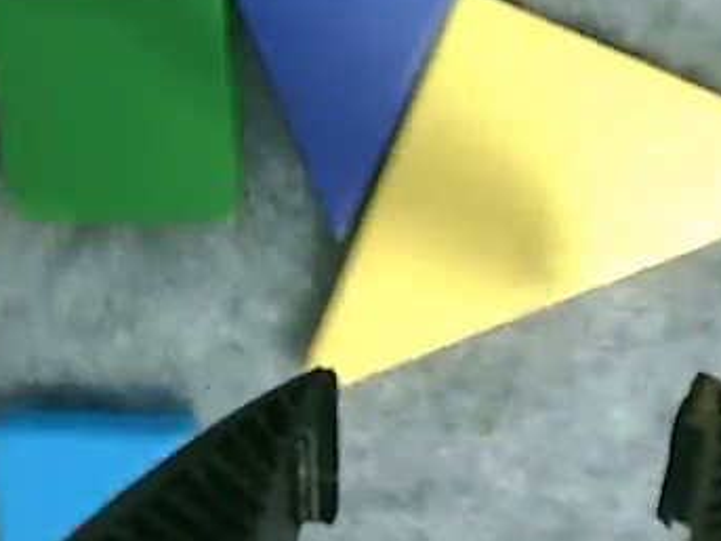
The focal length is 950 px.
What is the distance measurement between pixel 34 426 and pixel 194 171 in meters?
0.053

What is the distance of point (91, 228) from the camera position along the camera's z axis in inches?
6.32

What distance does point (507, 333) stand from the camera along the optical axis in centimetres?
16.1

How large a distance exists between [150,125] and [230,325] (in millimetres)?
38

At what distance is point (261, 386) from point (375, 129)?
0.051 m

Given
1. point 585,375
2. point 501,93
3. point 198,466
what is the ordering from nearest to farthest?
point 198,466
point 501,93
point 585,375

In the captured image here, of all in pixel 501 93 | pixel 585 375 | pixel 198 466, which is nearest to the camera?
pixel 198 466

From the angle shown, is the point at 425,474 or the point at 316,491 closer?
the point at 316,491

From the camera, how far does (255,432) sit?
0.111m

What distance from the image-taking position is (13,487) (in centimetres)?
16.5

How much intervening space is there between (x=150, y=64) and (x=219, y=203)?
23 mm

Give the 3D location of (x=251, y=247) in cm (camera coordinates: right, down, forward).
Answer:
(-1.8, -0.4, 15.9)

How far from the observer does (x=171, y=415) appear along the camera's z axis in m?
0.166

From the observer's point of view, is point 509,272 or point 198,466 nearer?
point 198,466

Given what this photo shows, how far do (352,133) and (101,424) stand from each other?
6.6cm

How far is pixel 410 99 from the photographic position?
0.145 metres

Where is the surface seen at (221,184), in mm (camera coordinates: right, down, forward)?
(-21, -13, 147)

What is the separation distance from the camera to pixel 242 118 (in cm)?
15.3

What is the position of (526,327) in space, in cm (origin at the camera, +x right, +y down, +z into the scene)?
(2.8, 1.0, 16.1)

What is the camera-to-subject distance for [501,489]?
0.556ft

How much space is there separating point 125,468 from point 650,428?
0.090m

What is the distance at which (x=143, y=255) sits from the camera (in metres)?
0.161
